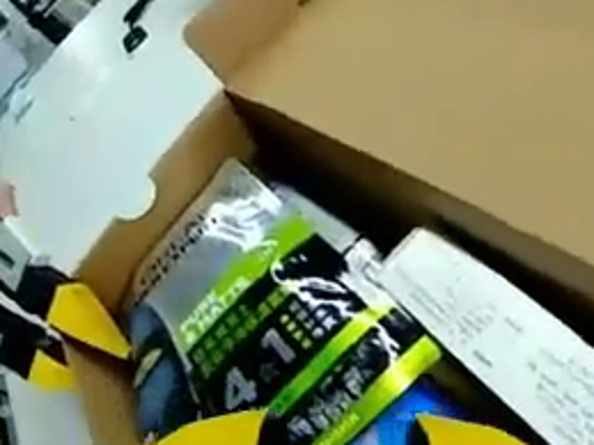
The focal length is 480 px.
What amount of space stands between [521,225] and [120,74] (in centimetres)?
74.4

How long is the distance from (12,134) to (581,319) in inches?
50.98

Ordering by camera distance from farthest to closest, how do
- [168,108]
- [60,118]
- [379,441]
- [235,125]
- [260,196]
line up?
[60,118] > [168,108] > [235,125] > [260,196] > [379,441]

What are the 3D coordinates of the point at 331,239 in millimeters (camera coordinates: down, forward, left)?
(8, 230, -16)

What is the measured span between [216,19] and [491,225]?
0.609 feet

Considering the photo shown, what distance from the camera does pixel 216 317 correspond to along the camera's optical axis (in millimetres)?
194

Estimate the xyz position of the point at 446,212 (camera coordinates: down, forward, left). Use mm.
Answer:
(-3, 149, -47)

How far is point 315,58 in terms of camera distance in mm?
215

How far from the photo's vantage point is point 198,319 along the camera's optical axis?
7.91 inches

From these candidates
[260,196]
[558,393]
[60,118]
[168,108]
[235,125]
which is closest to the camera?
[558,393]

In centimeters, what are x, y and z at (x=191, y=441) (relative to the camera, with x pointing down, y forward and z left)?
(4.7, 9.4, 2.3)

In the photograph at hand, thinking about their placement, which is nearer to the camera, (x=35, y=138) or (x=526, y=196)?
(x=526, y=196)

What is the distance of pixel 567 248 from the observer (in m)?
0.10

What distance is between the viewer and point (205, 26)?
0.24 m

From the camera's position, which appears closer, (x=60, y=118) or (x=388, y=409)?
(x=388, y=409)

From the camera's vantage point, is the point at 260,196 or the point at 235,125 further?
the point at 235,125

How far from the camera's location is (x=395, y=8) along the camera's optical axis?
20.7 cm

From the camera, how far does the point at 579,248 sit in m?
0.10

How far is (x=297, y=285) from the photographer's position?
0.596 ft

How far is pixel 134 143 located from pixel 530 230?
19.32 inches

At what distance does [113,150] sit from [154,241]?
0.34m

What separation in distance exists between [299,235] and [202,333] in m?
0.06

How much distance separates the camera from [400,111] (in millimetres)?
163
